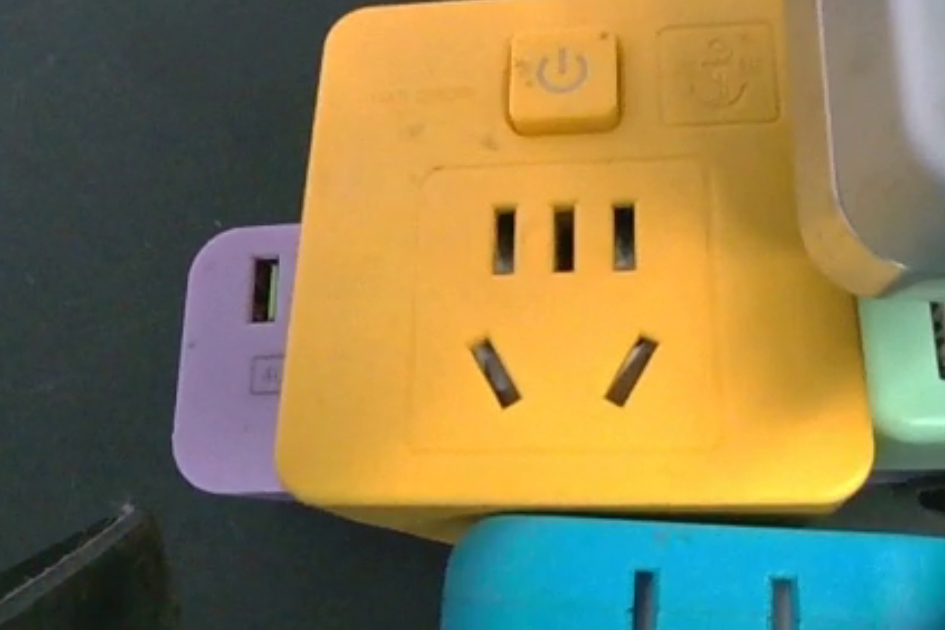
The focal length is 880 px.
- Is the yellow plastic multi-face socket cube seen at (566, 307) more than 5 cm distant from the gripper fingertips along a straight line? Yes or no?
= no
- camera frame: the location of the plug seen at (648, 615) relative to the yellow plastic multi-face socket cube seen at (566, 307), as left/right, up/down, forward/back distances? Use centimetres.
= right by 0.8, down by 3.0 and back by 0.5
